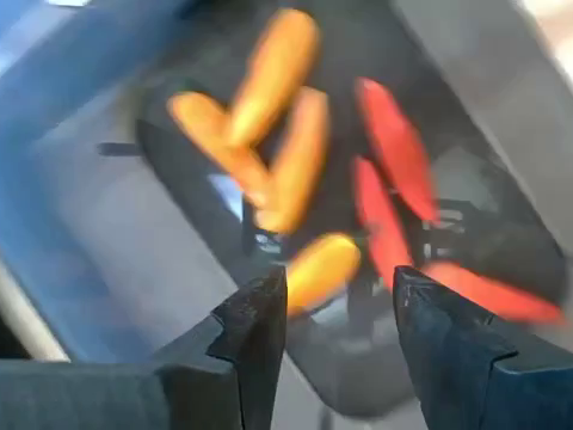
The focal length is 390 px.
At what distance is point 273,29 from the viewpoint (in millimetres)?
148

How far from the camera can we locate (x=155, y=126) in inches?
6.62

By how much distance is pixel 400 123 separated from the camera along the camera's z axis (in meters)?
0.148

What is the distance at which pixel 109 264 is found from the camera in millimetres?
180

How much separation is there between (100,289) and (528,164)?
19.0 cm

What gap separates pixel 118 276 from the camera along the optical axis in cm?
18.0

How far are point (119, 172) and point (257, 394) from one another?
0.440ft

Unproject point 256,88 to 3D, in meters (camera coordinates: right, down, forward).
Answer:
(-0.011, -0.047, 0.147)

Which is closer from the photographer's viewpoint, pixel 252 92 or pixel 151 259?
pixel 252 92

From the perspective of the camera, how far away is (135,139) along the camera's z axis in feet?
0.559

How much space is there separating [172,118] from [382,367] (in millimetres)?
140

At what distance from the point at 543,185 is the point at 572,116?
28 mm

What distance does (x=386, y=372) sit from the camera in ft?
0.545

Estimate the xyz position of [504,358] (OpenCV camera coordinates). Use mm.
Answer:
(34, 22, 57)

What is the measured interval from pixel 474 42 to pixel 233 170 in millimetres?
105

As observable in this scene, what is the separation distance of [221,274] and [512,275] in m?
0.123

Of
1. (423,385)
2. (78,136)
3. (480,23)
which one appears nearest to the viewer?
(423,385)

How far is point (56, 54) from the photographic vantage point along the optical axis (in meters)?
0.150

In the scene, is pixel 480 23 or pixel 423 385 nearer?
pixel 423 385

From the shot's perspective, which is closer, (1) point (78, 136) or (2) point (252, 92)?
(2) point (252, 92)

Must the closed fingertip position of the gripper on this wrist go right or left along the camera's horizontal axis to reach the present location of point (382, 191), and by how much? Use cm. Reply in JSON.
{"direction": "right", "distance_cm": 2.2}

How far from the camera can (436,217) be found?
0.154m

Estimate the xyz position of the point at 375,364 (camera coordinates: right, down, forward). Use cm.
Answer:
(3.9, 6.6, 16.6)

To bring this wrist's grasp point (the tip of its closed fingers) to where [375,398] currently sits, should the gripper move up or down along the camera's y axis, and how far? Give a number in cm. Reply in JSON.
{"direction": "down", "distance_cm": 6.1}

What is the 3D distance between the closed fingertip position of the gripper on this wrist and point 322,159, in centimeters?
6.0

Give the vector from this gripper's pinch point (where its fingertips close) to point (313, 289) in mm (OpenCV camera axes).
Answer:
(-6, 10, 49)

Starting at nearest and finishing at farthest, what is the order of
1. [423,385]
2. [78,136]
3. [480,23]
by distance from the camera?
[423,385] → [480,23] → [78,136]
